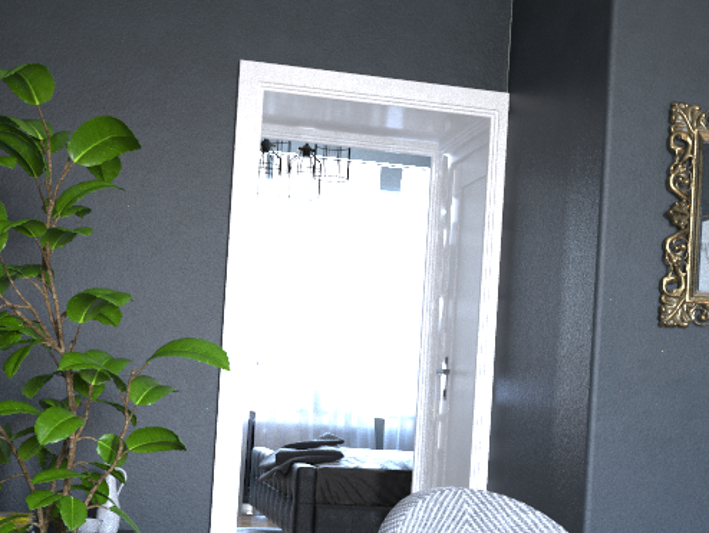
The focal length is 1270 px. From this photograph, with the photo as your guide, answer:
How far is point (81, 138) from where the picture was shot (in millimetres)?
3959

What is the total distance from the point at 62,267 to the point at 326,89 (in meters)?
1.28

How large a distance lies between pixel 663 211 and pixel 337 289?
5.65m

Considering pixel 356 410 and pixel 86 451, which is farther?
pixel 356 410

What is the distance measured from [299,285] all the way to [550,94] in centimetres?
509

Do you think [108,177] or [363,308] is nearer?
[108,177]

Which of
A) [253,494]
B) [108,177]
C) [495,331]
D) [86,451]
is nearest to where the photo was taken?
[108,177]

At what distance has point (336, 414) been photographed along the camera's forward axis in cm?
975

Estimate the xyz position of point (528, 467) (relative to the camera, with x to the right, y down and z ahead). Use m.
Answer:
(0.66, 0.76, 4.78)

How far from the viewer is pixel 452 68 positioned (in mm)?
5441

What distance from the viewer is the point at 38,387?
417cm

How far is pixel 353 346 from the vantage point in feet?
32.4

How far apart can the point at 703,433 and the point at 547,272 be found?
34.1 inches

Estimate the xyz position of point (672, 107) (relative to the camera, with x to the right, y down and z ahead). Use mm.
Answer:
(1091, -545, 4364)

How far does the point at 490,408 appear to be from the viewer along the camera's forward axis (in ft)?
17.4

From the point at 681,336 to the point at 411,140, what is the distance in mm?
2330

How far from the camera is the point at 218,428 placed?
16.6ft

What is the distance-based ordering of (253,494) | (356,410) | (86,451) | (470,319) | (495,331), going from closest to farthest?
(86,451) < (495,331) < (470,319) < (253,494) < (356,410)

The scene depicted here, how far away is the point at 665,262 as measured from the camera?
14.2 ft

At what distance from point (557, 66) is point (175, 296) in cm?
174

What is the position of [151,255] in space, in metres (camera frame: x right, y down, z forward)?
(-0.80, -0.04, 5.12)

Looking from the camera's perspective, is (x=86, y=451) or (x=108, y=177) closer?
(x=108, y=177)

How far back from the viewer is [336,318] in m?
9.83
